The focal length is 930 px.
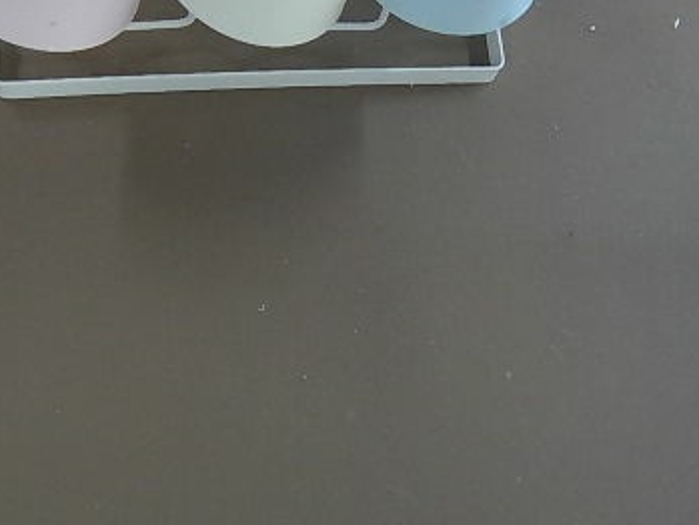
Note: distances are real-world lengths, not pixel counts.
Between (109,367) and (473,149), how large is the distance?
18.8 centimetres

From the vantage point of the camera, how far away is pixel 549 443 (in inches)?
15.75

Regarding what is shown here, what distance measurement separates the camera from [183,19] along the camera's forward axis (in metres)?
0.413

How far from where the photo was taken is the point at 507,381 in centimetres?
40.4

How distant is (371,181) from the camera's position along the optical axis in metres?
0.416

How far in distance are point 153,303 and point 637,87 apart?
25.5 centimetres

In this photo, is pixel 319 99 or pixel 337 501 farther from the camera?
pixel 319 99

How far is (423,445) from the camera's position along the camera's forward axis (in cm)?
39.0

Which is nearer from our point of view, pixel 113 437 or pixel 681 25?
pixel 113 437

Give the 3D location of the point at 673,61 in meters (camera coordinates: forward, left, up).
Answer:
(0.462, -0.163, 0.101)

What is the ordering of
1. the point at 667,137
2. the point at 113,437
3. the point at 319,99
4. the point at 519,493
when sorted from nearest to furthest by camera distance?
the point at 113,437 → the point at 519,493 → the point at 319,99 → the point at 667,137

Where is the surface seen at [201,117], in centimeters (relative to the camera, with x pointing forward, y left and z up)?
(40.8, 6.5, 6.4)

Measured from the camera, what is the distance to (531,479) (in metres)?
0.395

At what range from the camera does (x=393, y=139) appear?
0.423 metres

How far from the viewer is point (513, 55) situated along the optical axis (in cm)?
44.6

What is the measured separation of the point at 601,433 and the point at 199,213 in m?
0.197

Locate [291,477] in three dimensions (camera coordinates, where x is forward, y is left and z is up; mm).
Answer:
(377, 23, -86)

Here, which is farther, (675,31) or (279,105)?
(675,31)

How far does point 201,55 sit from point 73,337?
5.36 inches

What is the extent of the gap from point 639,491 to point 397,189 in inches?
6.54

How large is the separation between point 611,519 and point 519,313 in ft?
0.307

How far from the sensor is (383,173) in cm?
41.7

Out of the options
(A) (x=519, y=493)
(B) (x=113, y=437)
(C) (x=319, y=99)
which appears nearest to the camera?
(B) (x=113, y=437)
